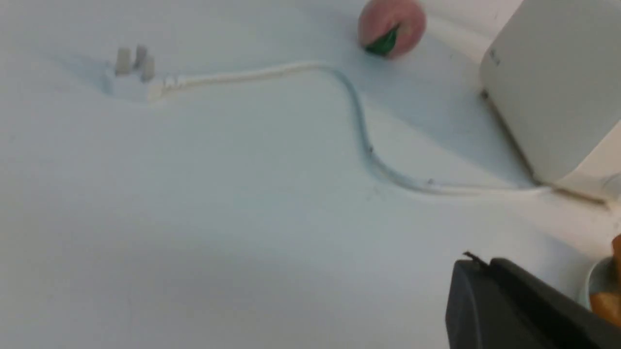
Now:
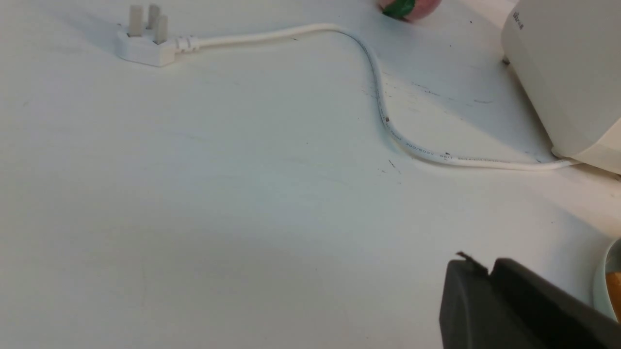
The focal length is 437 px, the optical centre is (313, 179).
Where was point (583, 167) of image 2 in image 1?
[564, 192]
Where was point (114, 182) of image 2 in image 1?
[100, 214]
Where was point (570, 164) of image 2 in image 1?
[551, 189]
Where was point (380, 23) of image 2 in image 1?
[362, 59]
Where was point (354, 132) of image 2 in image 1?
[339, 162]
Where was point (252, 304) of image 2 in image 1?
[239, 333]
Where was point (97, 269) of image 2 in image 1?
[81, 301]
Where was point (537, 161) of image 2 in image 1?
[519, 187]
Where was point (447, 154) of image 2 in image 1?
[431, 181]
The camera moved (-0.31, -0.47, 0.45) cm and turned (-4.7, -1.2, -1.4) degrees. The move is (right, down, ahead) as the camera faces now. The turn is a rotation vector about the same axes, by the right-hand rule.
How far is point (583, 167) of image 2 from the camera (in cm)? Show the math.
In image 1: (564, 192)
Lens distortion: small
With the camera's turn undone = (564, 192) rotated by (4.7, 1.2, 1.4) degrees = (576, 162)
Disparity in x = 576 - 583 = -7 px, too small to triangulate
Estimated depth ≈ 42.5 cm
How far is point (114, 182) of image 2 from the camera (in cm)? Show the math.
In image 1: (100, 214)
Lens distortion: small
With the camera's turn undone = (100, 214) rotated by (4.7, 1.2, 1.4) degrees = (111, 173)
Disparity in y = 173 - 182 = -9 px, too small to triangulate
Estimated depth ≈ 23.5 cm
